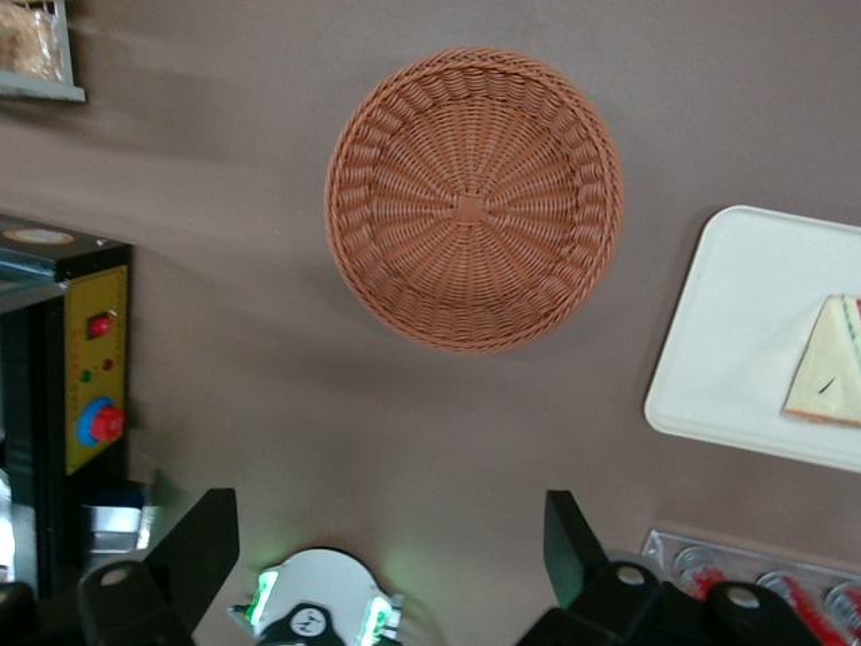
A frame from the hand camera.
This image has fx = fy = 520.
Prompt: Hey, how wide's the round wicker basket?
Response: Approximately 28.9 centimeters

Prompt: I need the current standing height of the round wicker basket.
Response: Approximately 6.0 centimeters

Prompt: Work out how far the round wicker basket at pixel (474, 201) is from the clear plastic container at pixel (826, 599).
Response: Approximately 65.3 centimeters

